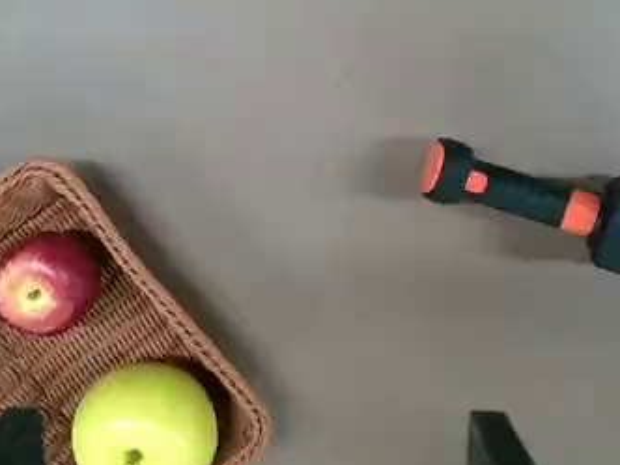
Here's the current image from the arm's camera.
<question>distance from pixel (x=169, y=350) to the scanner at (x=542, y=202)? Tell me briefly.</question>
<answer>About 32 cm.</answer>
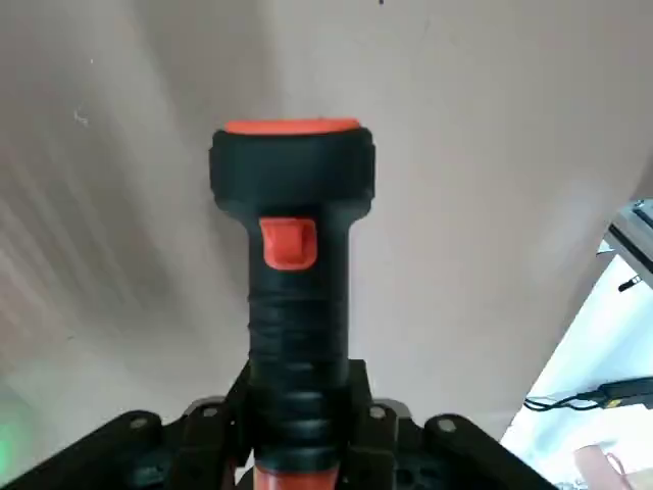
<question>distance from pixel (x=394, y=453) to the scanner at (x=298, y=338)? Tell me briefly.</question>
<answer>About 4 cm.</answer>
